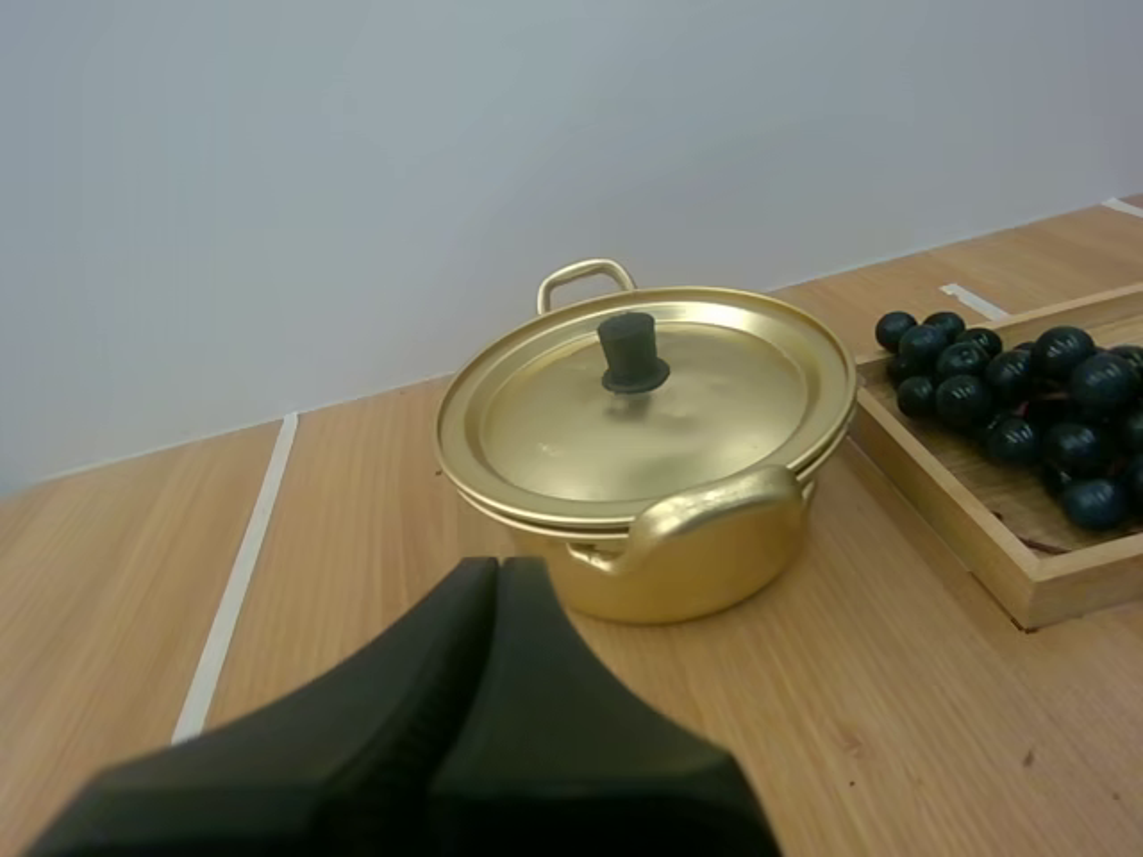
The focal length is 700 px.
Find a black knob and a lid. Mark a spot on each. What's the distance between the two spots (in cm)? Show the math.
Black knob: at (636, 370), depth ~ 27.3 cm
Lid: at (561, 432), depth ~ 26.8 cm
Offset across the image ~ 3.8 cm
Depth offset = 27.3 - 26.8 = 0.5 cm
Distance = sqrt(offset across the image**2 + depth offset**2) = sqrt(3.8**2 + 0.5**2) = 3.8 cm
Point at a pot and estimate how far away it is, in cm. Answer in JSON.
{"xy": [645, 432], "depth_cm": 25.6}
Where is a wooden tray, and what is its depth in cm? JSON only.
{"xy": [986, 509], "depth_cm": 25.7}
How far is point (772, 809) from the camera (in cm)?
20.9
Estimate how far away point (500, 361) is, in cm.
32.5
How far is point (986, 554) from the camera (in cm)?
25.2
